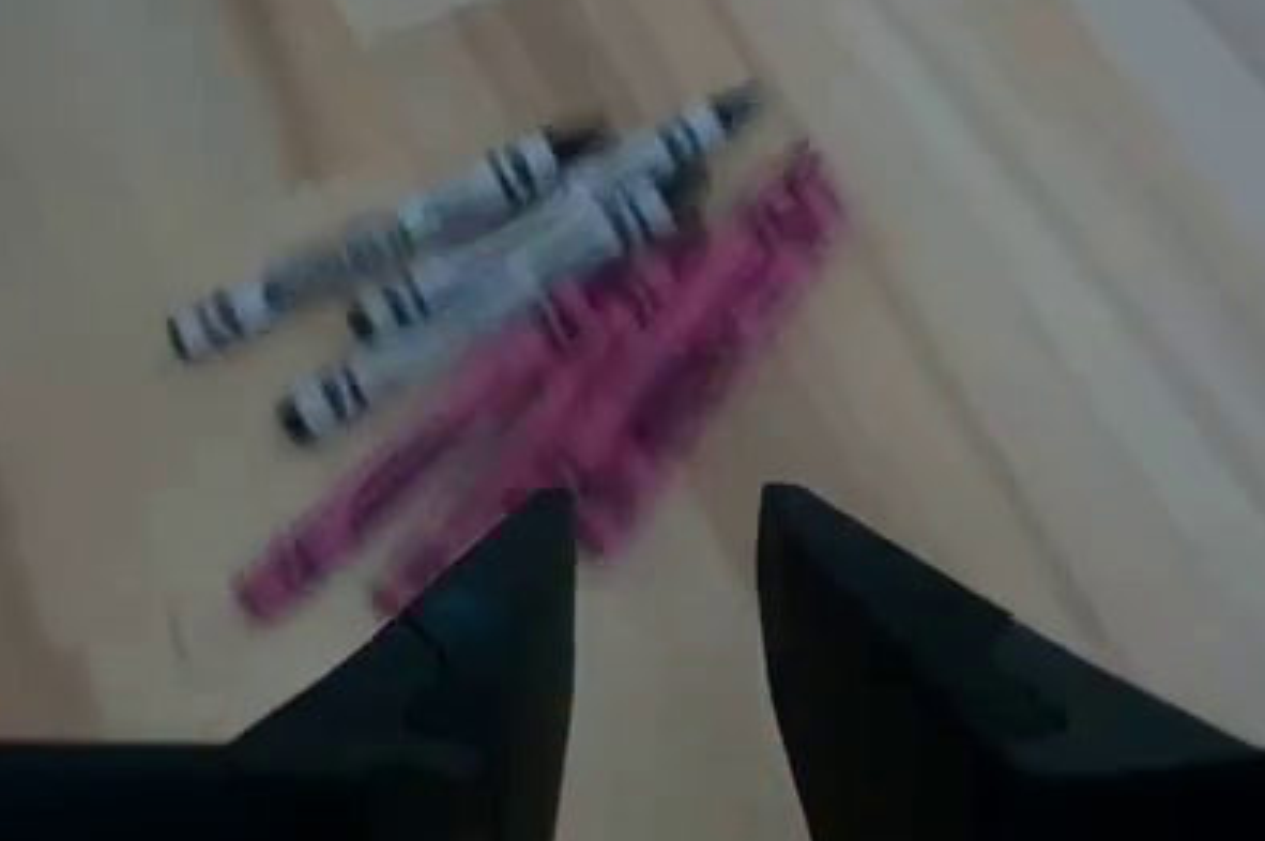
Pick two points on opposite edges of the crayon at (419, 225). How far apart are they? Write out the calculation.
Real span ≈ 9.2 cm
Opposite edges: (175, 351), (603, 132)
Apparent span = √((603 - 175)² + (351 - 132)²) = 481 px
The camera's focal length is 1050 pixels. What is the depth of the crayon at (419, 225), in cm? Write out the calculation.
Distance from the camera = focal length × real span / apparent span = 1050 × 9.2 / 481 = 20.1 cm
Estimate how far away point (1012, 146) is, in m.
0.206
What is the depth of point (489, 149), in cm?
20.8
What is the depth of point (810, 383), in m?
0.190
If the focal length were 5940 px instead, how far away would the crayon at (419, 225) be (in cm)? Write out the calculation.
Distance from the camera = focal length × real span / apparent span = 5940 × 9.2 / 481 = 113.6 cm
